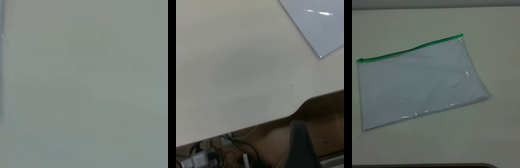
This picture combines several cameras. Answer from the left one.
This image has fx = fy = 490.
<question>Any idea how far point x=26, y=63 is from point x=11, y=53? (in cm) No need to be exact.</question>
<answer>~2 cm</answer>
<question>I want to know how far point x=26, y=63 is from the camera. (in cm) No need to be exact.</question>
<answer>It's 56 cm away.</answer>
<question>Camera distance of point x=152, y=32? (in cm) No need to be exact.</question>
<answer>I'd estimate 60 cm.</answer>
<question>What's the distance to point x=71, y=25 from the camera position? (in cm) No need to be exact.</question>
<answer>Approximately 59 cm.</answer>
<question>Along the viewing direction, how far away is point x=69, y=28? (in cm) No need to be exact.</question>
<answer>The camera is 59 cm from point x=69, y=28.</answer>
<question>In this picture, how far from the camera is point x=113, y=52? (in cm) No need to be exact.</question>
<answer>About 58 cm.</answer>
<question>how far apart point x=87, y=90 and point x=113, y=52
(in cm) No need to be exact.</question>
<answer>Just about 6 cm.</answer>
